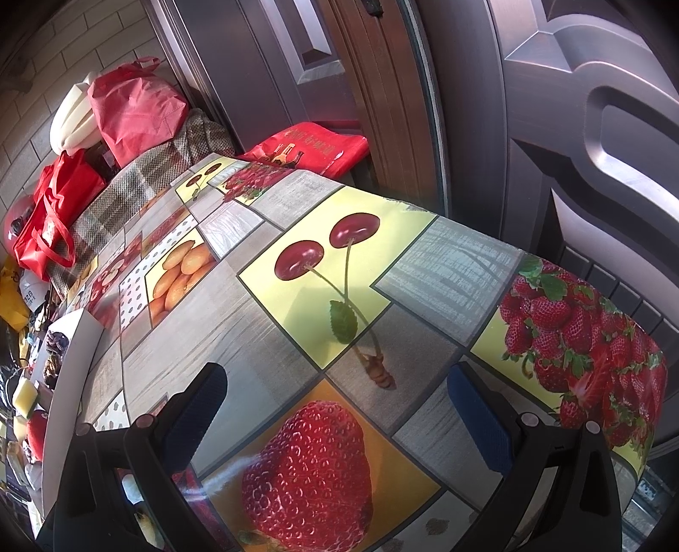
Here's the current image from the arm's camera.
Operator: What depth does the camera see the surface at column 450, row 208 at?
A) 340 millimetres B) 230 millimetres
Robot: A)
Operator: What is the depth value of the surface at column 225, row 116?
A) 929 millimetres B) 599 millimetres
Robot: B)
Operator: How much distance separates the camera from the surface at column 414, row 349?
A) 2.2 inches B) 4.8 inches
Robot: B)
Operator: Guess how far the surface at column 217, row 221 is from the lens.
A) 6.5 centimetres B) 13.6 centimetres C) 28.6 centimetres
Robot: C)
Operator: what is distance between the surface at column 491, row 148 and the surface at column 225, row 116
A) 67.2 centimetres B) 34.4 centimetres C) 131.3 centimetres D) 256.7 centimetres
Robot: A)
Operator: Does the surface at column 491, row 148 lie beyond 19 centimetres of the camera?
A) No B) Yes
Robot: B)
